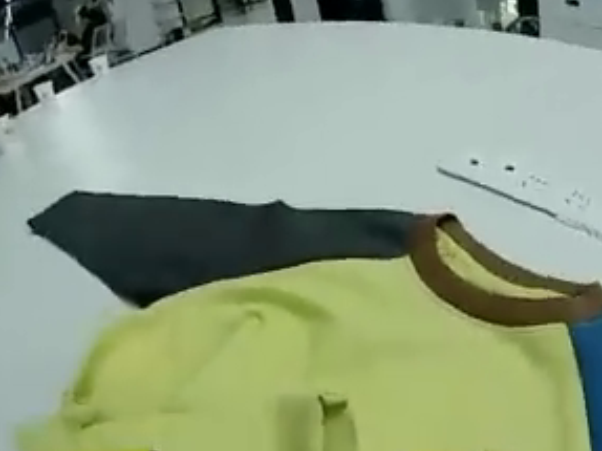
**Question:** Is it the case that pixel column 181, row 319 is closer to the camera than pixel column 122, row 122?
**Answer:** yes

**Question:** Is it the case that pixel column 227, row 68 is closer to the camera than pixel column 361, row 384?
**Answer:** no

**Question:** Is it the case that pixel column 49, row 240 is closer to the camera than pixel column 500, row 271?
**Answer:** no

